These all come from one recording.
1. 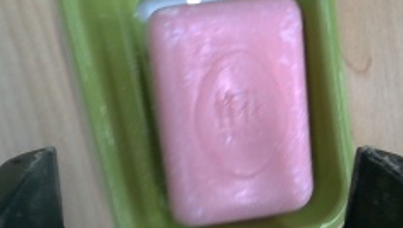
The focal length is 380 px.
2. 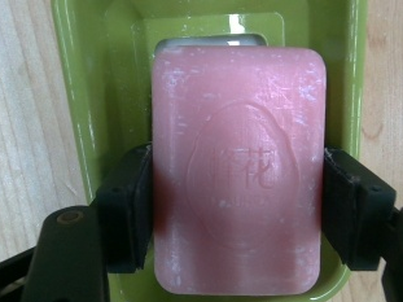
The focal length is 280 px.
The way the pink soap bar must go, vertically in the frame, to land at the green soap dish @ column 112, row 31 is up.
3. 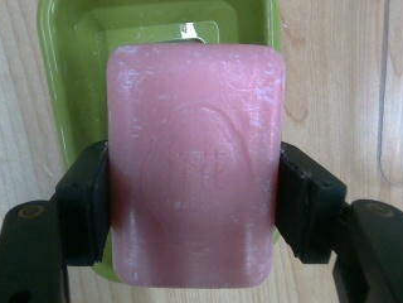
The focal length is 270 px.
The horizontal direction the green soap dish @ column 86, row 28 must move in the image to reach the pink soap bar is right.
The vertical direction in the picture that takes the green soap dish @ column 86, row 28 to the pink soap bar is down.
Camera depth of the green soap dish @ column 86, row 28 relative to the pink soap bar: farther.
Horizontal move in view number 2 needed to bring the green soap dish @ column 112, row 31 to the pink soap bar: right.
